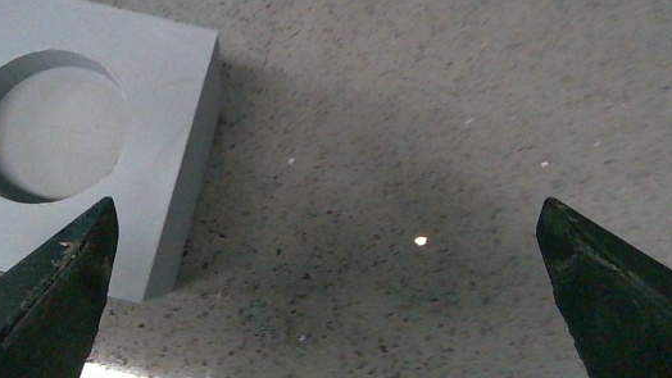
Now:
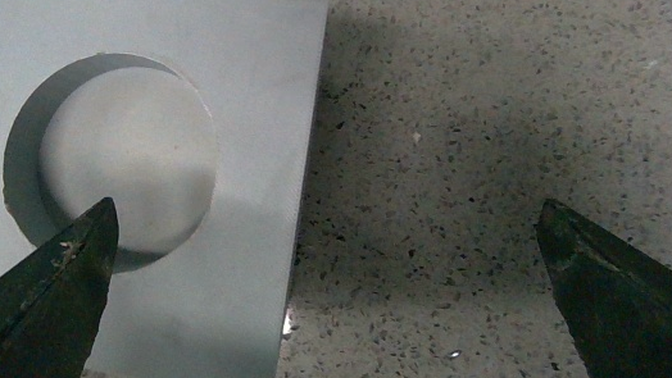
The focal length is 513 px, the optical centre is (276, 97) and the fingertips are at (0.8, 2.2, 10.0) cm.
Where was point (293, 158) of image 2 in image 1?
[178, 137]
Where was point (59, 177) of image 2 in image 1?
[4, 141]
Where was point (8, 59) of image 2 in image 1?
out of view
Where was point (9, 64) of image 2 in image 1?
out of view
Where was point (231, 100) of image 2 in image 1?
[141, 91]
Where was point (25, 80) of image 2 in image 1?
out of view
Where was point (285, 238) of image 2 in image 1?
[164, 195]
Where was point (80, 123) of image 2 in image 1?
[25, 103]
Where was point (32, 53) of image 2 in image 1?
out of view
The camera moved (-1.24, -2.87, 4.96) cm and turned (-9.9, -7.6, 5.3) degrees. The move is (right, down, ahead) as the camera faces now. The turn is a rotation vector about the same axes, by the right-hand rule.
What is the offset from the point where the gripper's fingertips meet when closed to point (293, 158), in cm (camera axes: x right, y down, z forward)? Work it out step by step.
Same point in image 1: (178, 137)
Lens distortion: small
Corrected for the turn = (178, 137) rotated by (9.9, 7.6, -5.3) degrees = (247, 54)
Disparity in y = 54 - 158 = -104 px
Pixels from centre = 54 - 97 = -43 px
Depth = (focal length * move down - pixels from centre * move ahead) / disparity = (513 * (-2.87) - (-43) * 4.96) / (-104) = (-1472.31 - (-213.28)) / (-104) = -1259.03 / (-104) = 12.1 cm
Right of the camera = (x - centre x) * depth / focal length = (293 - 276) * 12.1 / 513 = 0.4 cm
Down from the camera = (y - centre y) * depth / focal length = (158 - 97) * 12.1 / 513 = 1.4 cm
From the fingertips = (right, down, depth) - fingertips = (0.4, 1.4, 12.1) - (0.8, 2.2, 10.0) = (-0.4, -0.8, 2.1) cm
Is that point where the fingertips would close? no
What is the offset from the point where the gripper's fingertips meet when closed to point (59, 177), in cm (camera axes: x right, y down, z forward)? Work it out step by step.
Same point in image 1: (4, 141)
Lens distortion: small
Corrected for the turn = (4, 141) rotated by (9.9, 7.6, -5.3) degrees = (88, 73)
Disparity in y = 73 - 177 = -104 px
Pixels from centre = 73 - 97 = -24 px
Depth = (focal length * move down - pixels from centre * move ahead) / disparity = (513 * (-2.87) - (-24) * 4.96) / (-104) = (-1472.31 - (-119.04)) / (-104) = -1353.27 / (-104) = 13.0 cm
Right of the camera = (x - centre x) * depth / focal length = (59 - 276) * 13.0 / 513 = -5.5 cm
Down from the camera = (y - centre y) * depth / focal length = (177 - 97) * 13.0 / 513 = 2.0 cm
From the fingertips = (right, down, depth) - fingertips = (-5.5, 2.0, 13.0) - (0.8, 2.2, 10.0) = (-6.3, -0.2, 3.0) cm
Is that point where the fingertips would close? no
